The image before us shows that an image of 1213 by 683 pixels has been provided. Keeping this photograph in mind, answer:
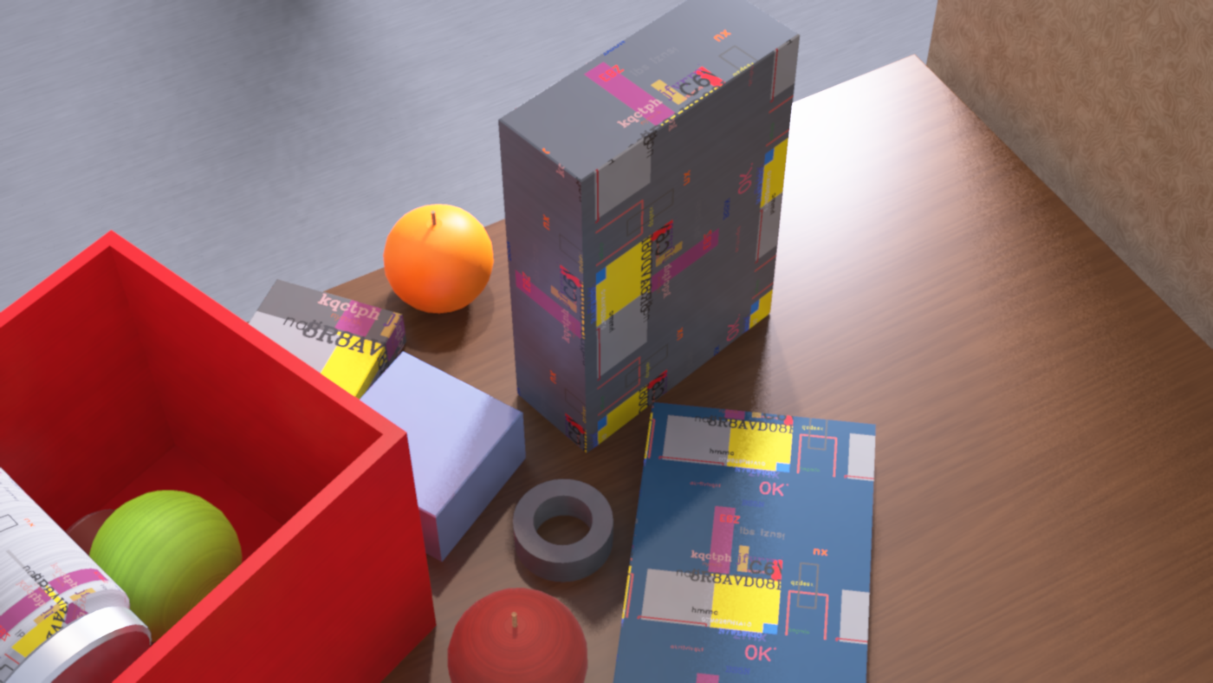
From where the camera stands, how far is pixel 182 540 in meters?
0.79

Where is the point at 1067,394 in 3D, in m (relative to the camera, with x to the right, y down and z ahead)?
(0.268, 0.031, 1.014)

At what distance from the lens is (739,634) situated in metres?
0.89

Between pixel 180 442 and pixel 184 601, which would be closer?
pixel 184 601

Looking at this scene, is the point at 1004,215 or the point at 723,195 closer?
the point at 723,195

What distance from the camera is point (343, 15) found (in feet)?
7.86

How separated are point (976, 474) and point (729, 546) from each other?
0.518ft

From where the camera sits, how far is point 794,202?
3.653ft

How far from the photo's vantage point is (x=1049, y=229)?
3.602 ft

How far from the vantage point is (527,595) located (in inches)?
33.89

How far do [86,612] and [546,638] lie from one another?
0.23 m

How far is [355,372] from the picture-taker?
99.3cm

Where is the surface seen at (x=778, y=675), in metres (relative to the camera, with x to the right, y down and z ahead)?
(0.086, 0.166, 0.872)

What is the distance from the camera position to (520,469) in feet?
3.22

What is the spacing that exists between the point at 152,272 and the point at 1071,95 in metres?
0.58

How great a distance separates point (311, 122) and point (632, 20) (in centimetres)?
46.3

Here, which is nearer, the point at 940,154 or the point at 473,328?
the point at 473,328
